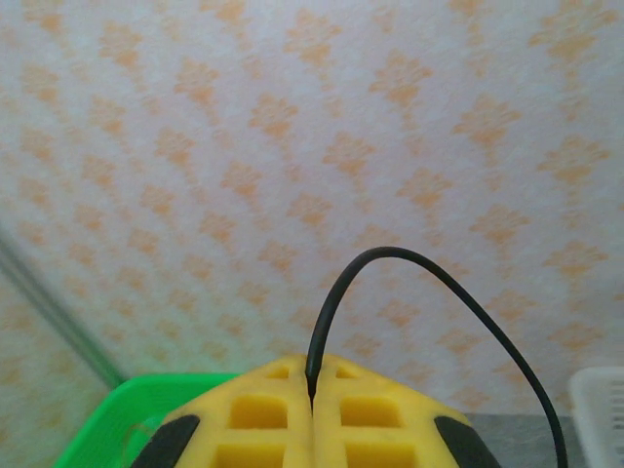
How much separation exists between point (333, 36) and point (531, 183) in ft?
0.818

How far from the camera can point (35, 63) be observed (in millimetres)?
461

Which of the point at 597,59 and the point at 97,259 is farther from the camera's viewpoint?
the point at 97,259

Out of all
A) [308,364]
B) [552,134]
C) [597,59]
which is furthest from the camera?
[552,134]

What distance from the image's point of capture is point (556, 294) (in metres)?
0.456

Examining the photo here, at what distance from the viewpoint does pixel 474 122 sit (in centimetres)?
37.3

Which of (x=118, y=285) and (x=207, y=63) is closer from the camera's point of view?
(x=207, y=63)

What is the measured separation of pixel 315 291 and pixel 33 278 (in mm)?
541

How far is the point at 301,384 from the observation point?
0.075 m

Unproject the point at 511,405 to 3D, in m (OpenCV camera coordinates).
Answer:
(0.298, 0.266, 0.576)

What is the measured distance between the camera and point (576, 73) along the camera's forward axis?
329 millimetres

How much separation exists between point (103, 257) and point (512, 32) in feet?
2.117

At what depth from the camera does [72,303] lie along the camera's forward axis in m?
0.735

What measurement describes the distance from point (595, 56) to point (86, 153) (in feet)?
1.929

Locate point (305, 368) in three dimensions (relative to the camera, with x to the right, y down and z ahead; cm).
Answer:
(-0.2, 3.0, 8.3)

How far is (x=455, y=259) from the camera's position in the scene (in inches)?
18.32

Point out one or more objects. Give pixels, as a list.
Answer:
- hair-fine black wire [381, 252]

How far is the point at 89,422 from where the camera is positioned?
0.738 m
